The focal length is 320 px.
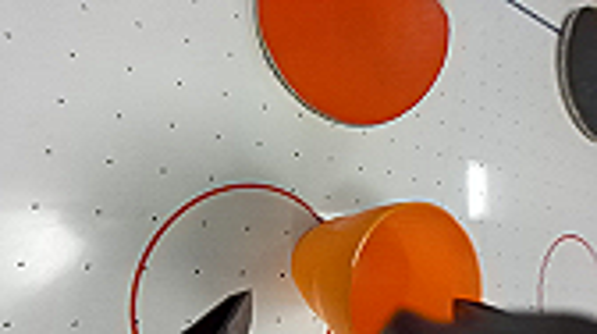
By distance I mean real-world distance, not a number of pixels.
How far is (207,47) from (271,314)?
16.3 centimetres

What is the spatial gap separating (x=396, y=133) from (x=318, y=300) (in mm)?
144

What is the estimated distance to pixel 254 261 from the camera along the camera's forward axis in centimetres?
19.0

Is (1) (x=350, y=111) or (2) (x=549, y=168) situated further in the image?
(2) (x=549, y=168)

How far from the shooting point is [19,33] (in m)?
0.152

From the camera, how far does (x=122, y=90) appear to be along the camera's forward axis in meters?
0.169

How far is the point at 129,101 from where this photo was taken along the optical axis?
0.170 m

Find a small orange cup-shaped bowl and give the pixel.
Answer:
(392, 268)

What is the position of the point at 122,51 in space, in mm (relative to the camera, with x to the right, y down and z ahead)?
(-93, -61, 171)

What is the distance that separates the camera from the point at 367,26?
0.236 meters

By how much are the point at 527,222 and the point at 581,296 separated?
0.111 metres

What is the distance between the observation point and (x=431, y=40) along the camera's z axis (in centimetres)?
26.0

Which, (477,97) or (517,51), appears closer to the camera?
(477,97)

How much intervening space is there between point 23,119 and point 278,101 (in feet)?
0.428

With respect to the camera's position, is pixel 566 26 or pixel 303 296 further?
pixel 566 26

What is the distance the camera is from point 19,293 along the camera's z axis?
0.143 metres

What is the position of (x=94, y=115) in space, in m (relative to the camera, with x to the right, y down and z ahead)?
(-0.103, -0.026, 0.162)

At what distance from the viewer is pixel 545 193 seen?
32.1cm
